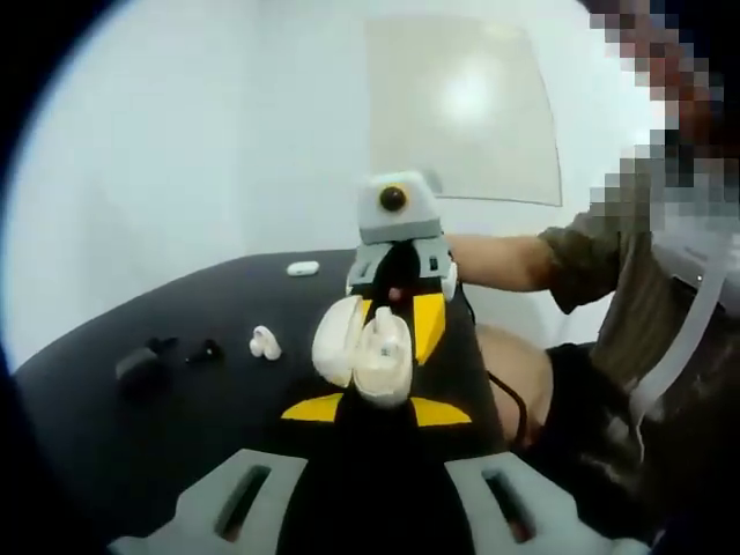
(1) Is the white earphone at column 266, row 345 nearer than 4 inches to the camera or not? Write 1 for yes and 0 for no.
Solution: 0
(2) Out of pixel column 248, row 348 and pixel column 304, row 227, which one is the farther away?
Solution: I think pixel column 304, row 227.
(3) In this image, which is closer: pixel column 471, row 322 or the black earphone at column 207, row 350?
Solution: Pretty sure it's the black earphone at column 207, row 350.
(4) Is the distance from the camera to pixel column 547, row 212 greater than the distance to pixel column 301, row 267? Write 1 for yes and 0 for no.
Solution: 1
